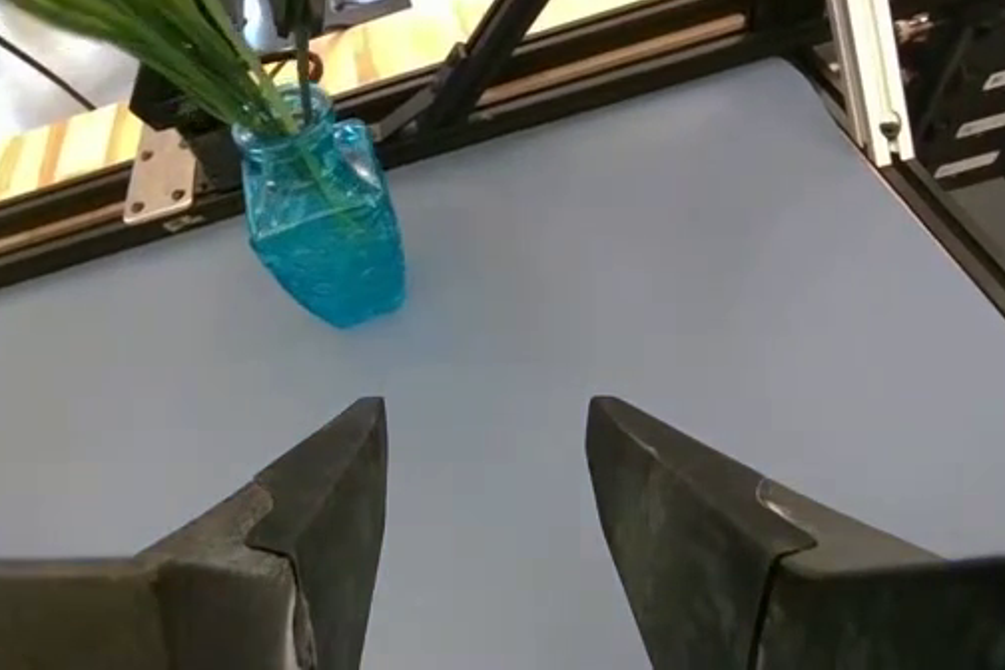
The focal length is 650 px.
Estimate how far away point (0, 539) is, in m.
0.34
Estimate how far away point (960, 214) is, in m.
0.32
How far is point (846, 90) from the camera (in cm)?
35.6
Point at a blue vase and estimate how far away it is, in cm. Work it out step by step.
Location: (326, 222)
Endpoints: (247, 225), (388, 189)
Apparent span = sqrt((388 - 247)^2 + (225 - 189)^2) = 146 px
Actual span ≈ 6.6 cm
Depth = focal length * actual span / apparent span = 650 * 6.6 / 146 = 29.4 cm
